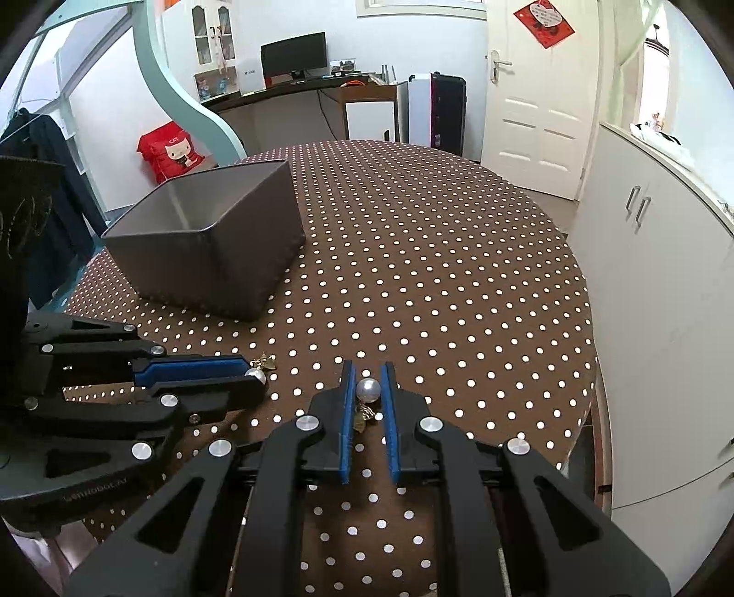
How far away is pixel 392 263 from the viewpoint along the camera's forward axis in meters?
0.196

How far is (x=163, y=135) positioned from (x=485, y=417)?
2.141 metres

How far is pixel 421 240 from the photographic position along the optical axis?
0.698 ft

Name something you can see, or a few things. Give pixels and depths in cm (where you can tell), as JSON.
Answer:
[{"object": "monitor", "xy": [293, 58]}, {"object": "grey box", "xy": [206, 271], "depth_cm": 14.1}]

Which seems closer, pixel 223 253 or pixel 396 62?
pixel 223 253

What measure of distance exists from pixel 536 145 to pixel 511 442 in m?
2.206

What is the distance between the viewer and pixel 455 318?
0.522 ft

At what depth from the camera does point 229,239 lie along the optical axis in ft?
0.432

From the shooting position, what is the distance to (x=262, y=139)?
6.918ft

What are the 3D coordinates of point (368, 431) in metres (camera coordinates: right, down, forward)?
(0.001, 0.059, 0.118)

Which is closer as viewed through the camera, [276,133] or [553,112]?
[553,112]

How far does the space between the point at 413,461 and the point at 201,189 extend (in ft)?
0.845

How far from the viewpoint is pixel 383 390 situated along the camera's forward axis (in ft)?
0.355

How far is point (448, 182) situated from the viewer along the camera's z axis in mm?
286

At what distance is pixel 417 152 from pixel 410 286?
27.7 centimetres

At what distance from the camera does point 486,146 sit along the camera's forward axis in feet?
5.540

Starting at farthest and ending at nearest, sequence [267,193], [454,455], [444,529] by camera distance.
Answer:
[267,193], [454,455], [444,529]

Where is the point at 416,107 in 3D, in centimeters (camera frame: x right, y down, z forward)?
(28.3, -109.0, 132.6)
